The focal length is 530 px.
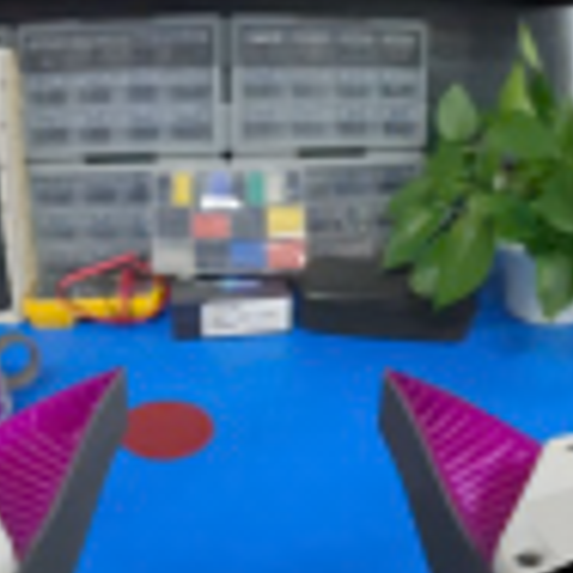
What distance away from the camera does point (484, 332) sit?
2.096 ft

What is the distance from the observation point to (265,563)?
1.093 ft

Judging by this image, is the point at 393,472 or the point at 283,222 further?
the point at 283,222

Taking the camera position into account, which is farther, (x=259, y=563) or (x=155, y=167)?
(x=155, y=167)

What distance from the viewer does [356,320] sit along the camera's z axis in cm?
62.6

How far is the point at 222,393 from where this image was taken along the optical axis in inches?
20.88

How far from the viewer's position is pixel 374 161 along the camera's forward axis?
2.386 ft

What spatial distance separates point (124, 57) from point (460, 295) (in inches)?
19.53

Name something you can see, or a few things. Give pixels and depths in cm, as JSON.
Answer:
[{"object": "red disc", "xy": [167, 429], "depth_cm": 46.6}, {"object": "potted plant", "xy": [557, 192], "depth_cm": 44.6}]

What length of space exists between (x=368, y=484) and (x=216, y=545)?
131mm

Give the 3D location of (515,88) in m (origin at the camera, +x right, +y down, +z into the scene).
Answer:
(0.280, -0.222, 0.567)

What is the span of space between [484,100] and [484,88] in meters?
0.023

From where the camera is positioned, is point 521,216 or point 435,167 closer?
point 521,216

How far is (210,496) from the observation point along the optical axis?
1.294 ft

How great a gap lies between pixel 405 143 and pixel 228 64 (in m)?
0.273

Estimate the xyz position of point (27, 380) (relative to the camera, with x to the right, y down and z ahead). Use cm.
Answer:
(-24.9, 10.4, 47.9)

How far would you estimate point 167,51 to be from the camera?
621 millimetres

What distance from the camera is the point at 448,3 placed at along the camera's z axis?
816 millimetres
